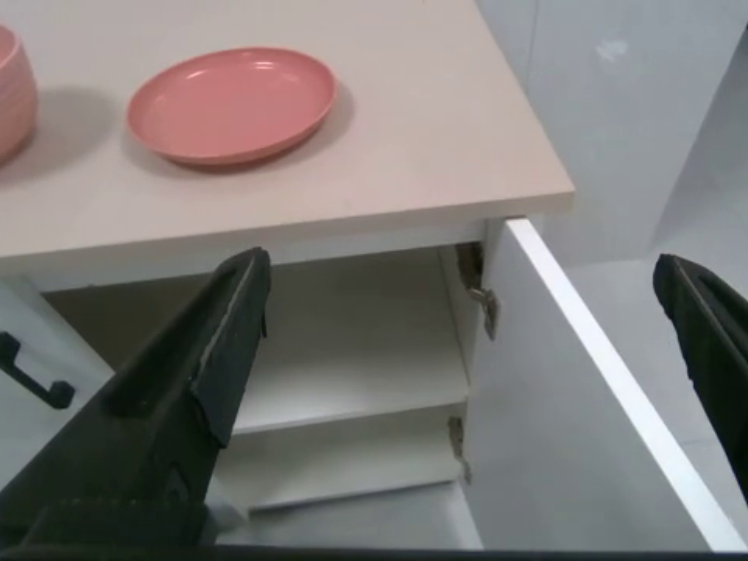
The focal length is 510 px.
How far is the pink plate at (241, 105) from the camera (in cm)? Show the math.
Physical size ~ 16.7 cm
Endpoints: (128, 121), (334, 92)
Apparent size = sqrt((334 - 128)**2 + (121 - 92)**2) = 208 px
Distance = focal length * physical size / apparent size = 510 * 16.7 / 208 = 40.9 cm
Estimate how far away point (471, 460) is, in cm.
75.8
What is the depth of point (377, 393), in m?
0.665
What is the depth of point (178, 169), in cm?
39.5
